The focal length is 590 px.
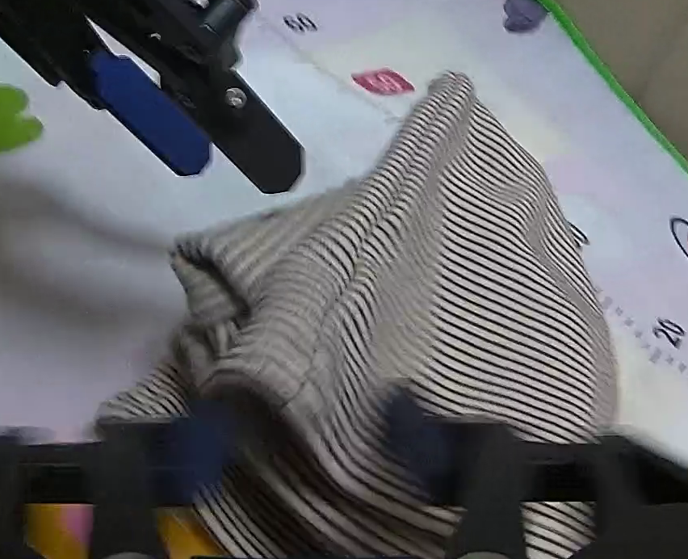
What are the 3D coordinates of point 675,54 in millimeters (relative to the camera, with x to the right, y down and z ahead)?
(350, -229, 531)

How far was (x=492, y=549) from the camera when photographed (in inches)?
2.47

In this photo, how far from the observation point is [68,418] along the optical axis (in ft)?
0.740

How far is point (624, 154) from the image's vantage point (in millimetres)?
528

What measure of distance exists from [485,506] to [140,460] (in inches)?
1.90

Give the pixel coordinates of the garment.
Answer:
[405,284]

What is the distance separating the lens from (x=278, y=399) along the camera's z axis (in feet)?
0.399

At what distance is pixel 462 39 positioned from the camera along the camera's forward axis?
0.574 metres

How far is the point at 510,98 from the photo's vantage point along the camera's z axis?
55.3 cm

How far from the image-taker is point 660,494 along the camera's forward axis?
0.075 meters

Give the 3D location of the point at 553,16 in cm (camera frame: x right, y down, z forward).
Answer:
(22.3, -27.1, 56.2)

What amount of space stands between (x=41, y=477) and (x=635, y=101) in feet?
2.114

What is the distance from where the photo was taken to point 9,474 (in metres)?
0.071
